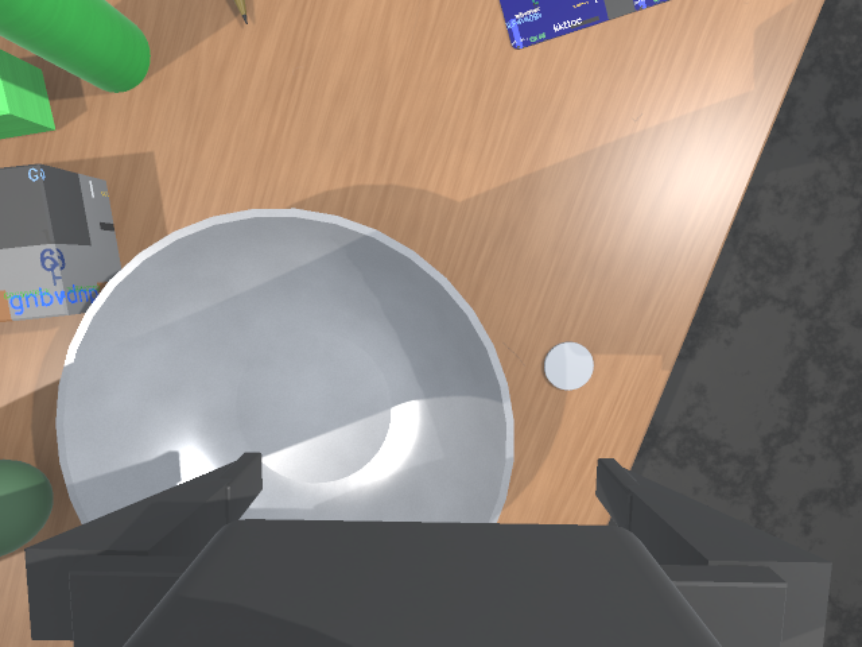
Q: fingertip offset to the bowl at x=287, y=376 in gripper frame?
left by 2.7 inches / up by 0.6 inches / forward by 3.0 inches
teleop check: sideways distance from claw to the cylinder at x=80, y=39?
left by 5.1 inches
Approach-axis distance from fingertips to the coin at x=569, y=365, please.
about 3.0 inches
